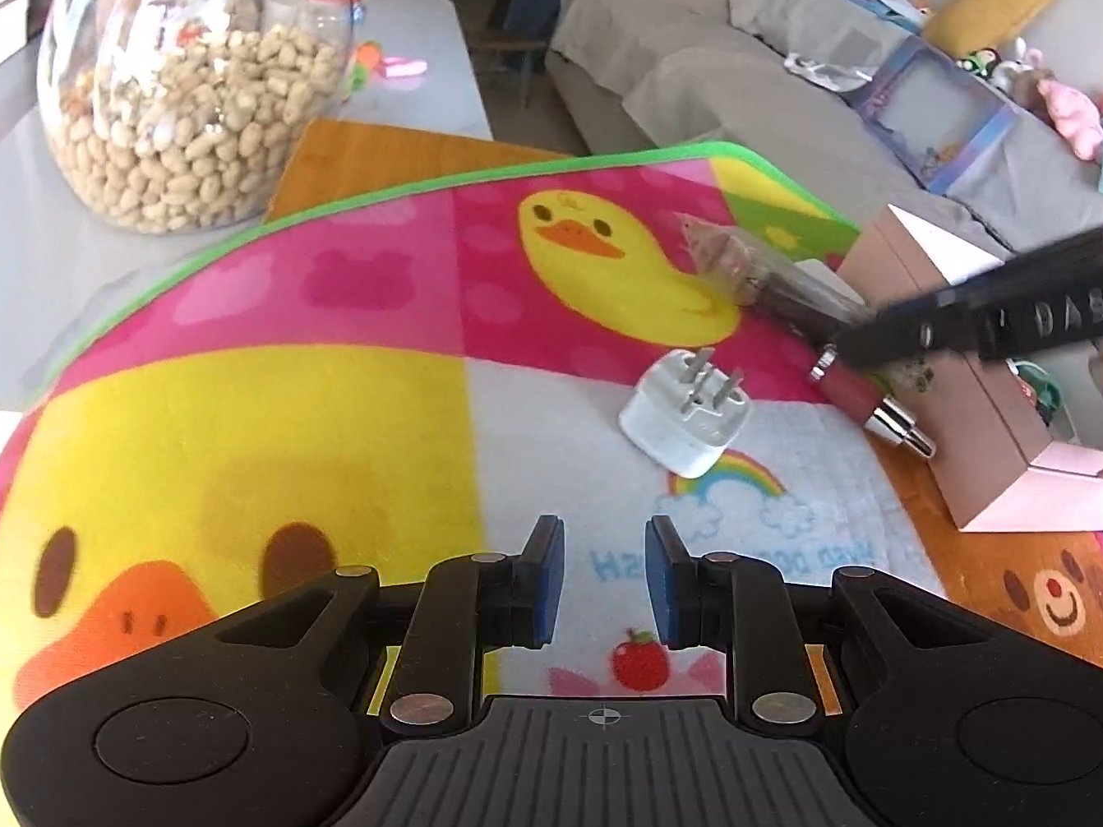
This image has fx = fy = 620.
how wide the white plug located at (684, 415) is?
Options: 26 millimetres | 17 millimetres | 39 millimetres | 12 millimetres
39 millimetres
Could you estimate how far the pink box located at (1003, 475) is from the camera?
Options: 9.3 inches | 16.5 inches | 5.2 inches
9.3 inches
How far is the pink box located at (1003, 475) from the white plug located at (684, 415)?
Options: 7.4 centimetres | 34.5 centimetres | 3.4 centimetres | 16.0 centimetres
16.0 centimetres
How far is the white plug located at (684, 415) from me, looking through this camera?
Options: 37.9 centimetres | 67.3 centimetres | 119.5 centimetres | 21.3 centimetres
21.3 centimetres
